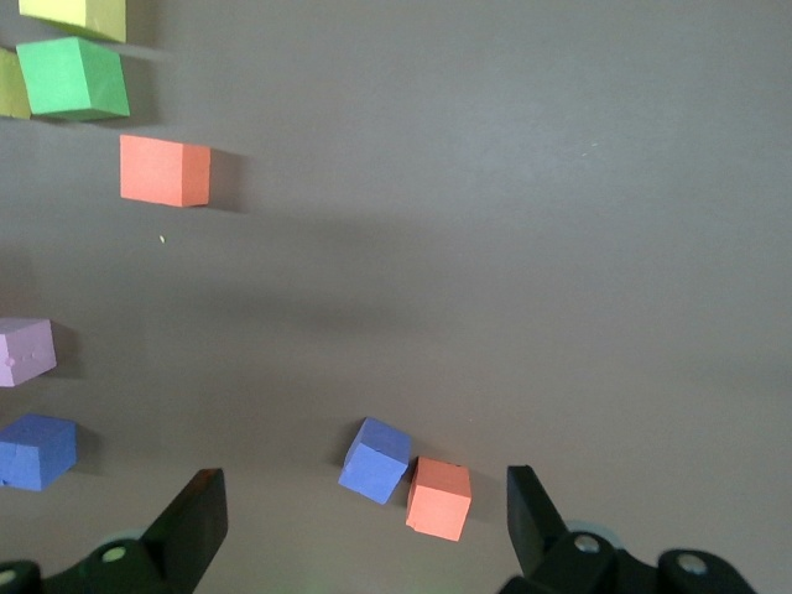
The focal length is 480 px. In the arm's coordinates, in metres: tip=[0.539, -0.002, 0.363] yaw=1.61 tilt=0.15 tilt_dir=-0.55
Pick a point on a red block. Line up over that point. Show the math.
Red block: pixel (163, 172)
Spot straight below the gripper: (413, 272)
Gap right in the image: about -0.233 m
Gap up in the image: about 0.109 m
Image right, in the arm's axes = (cos(yaw), sin(yaw)) = (cos(1.61), sin(1.61)) = (-0.039, 0.999)
Image up, in the arm's axes = (-sin(yaw), cos(yaw)) = (-0.999, -0.039)
Move = gap right * image right + gap up * image up = -0.233 * (-0.039, 0.999) + 0.109 * (-0.999, -0.039) = (-0.100, -0.237) m
Target = tip + move = (0.539, -0.002) + (-0.100, -0.237) = (0.439, -0.239) m
Distance to move = sqrt((-0.100)^2 + (-0.237)^2) = 0.257 m
Already lined up (within 0.02 m)? 0.257 >= 0.02, so no
